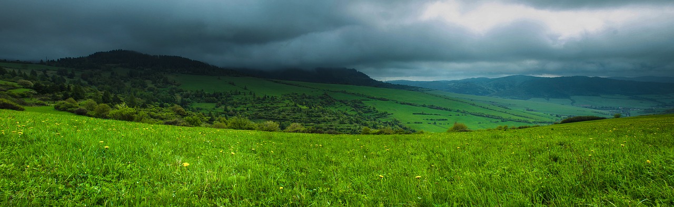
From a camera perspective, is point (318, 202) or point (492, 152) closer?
point (318, 202)

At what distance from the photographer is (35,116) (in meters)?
13.3

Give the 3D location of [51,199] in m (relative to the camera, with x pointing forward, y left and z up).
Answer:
(3.38, 3.82, -1.29)

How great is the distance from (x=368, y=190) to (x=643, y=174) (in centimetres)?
443

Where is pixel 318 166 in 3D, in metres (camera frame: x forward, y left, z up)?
(6.06, 0.45, -1.51)

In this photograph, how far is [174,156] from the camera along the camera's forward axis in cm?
586

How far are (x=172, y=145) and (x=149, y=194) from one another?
4181 millimetres

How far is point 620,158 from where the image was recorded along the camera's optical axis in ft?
17.1

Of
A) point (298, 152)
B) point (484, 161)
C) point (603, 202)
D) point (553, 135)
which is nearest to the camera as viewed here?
point (603, 202)

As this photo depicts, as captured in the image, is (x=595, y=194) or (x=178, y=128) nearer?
(x=595, y=194)

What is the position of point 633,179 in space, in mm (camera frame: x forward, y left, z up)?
(3762, -4421, -1141)

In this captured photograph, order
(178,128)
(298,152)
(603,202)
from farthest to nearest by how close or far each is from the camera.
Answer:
(178,128), (298,152), (603,202)

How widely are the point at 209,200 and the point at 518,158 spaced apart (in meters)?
6.94

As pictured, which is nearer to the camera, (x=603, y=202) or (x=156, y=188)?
(x=603, y=202)

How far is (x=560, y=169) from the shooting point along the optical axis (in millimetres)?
4781

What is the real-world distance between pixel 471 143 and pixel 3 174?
12.1 meters

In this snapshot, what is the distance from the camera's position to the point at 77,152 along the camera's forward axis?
5219 mm

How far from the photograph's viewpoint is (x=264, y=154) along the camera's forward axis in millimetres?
7453

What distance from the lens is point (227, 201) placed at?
3.64m

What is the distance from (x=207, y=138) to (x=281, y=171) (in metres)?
6.20

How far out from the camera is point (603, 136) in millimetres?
10945

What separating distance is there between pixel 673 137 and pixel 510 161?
7.79 metres

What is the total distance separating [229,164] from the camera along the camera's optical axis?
18.4ft
